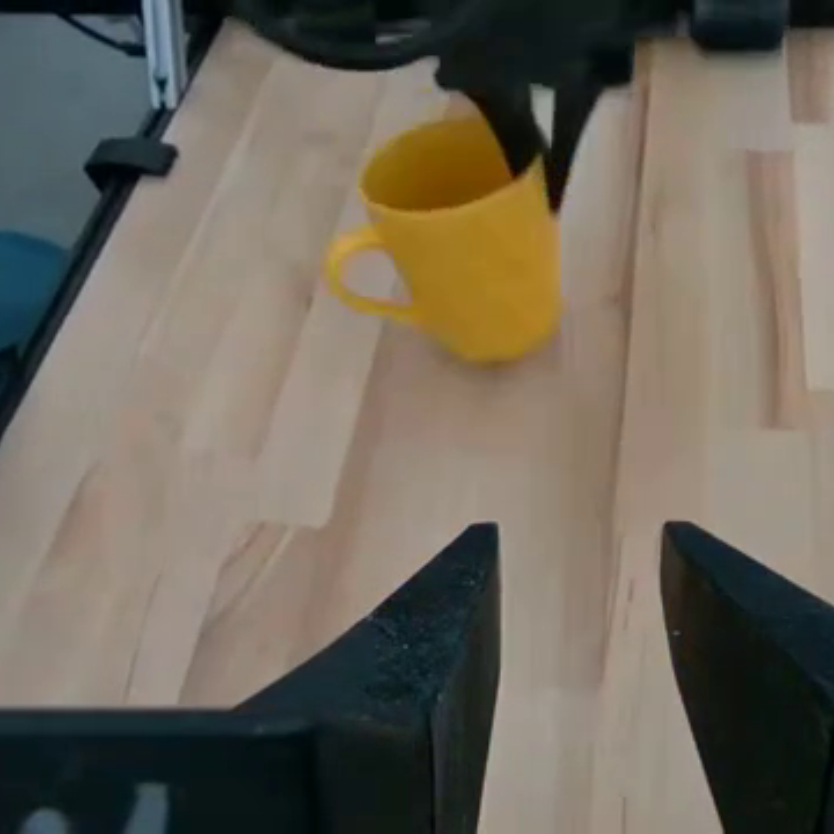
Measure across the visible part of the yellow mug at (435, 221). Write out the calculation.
Actual span ~ 10.5 cm
Opposite edges: (359, 187), (557, 277)
Apparent span = sqrt((557 - 359)**2 + (277 - 187)**2) = 217 px
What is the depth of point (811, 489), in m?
0.360
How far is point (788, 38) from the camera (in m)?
0.529
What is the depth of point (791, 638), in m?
0.070
